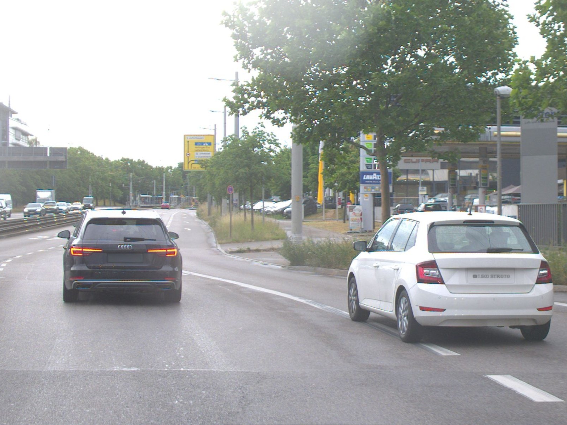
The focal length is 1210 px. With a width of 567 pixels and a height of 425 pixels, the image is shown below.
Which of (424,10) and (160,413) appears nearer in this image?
(160,413)

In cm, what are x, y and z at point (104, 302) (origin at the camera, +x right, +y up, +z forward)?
(-267, -133, 1813)

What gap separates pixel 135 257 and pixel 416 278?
5.26 meters

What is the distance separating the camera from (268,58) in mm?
32654

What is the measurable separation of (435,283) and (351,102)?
61.6ft

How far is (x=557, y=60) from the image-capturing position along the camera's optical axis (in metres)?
21.8

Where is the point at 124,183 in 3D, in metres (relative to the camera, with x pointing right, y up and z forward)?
(-2.25, 0.40, 17.28)

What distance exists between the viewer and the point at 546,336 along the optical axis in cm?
1272

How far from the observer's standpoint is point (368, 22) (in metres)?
27.8

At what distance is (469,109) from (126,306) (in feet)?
49.2

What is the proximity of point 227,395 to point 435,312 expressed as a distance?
3379mm

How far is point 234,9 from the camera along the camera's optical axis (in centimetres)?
3184

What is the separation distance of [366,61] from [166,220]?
38.0 feet

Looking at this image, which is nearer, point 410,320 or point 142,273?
point 410,320

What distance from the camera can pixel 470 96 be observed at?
2834 centimetres

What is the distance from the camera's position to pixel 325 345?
13197 millimetres

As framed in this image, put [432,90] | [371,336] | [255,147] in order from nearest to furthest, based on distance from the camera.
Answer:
[371,336]
[432,90]
[255,147]

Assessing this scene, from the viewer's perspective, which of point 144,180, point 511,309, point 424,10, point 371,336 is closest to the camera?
point 511,309

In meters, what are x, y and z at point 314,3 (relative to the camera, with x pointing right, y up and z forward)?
(0.75, 5.04, 29.44)

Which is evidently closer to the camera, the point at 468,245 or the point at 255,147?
the point at 468,245

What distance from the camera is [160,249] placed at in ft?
56.6

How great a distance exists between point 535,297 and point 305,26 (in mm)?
17887

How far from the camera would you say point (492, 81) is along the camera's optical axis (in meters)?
31.3
